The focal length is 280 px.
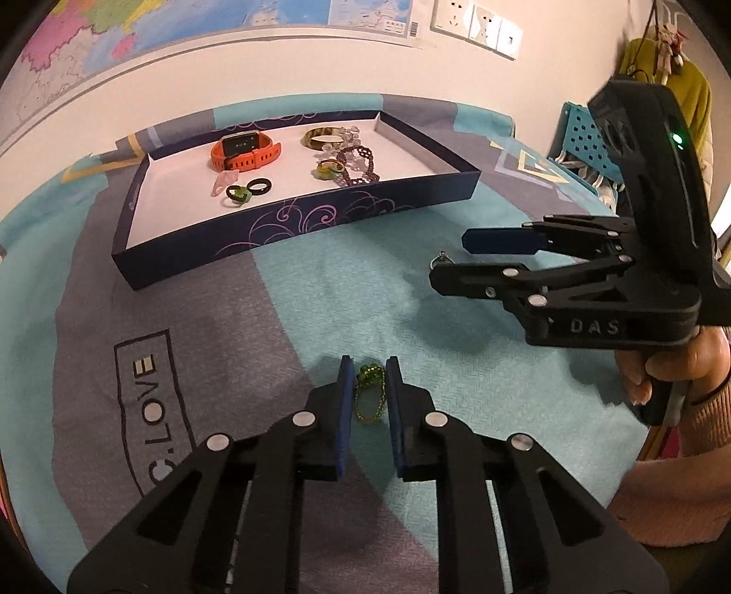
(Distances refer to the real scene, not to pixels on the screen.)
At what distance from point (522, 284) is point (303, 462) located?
109 millimetres

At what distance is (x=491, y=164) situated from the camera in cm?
32.6

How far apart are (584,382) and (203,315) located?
0.768 ft

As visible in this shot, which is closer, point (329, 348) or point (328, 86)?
point (329, 348)

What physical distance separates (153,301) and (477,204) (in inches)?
10.88

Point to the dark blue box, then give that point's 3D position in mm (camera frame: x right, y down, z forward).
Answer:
(297,228), at (-46, -44, 178)

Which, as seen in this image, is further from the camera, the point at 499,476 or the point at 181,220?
the point at 181,220

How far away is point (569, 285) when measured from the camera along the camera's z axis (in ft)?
0.33

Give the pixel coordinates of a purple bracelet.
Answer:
(359, 165)

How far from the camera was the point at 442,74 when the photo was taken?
381 millimetres

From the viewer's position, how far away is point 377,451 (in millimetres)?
106

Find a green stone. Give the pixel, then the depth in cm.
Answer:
[371,374], 12.5 cm

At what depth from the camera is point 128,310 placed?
0.13 meters

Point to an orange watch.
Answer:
[244,151]

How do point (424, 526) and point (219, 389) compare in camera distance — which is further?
point (219, 389)

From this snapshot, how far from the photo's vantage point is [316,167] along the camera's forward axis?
247 mm

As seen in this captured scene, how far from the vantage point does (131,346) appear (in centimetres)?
11.4

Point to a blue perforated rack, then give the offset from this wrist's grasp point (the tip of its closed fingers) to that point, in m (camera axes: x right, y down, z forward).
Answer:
(584, 141), offset (0.664, -0.503, 0.437)

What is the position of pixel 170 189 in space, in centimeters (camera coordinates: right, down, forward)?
(-18.8, -10.0, 20.5)

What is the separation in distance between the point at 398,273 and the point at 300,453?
12.8 cm

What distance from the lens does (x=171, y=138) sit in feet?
0.82

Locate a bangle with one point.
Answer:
[322, 136]

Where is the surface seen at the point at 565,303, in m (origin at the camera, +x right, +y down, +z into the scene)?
(0.073, 0.003, 0.084)
